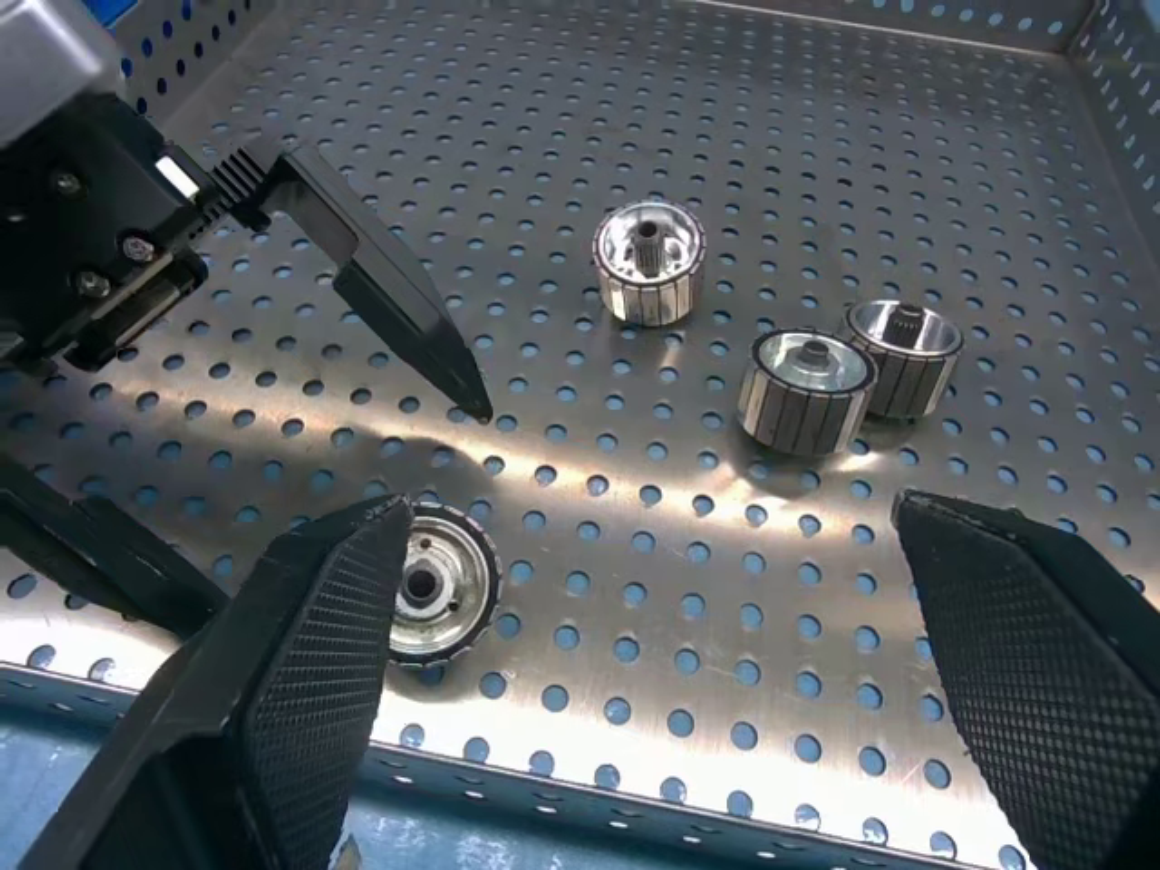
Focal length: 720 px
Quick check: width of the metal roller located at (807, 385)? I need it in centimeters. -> It measures about 3.4 cm.
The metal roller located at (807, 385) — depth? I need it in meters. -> Close to 0.202 m.
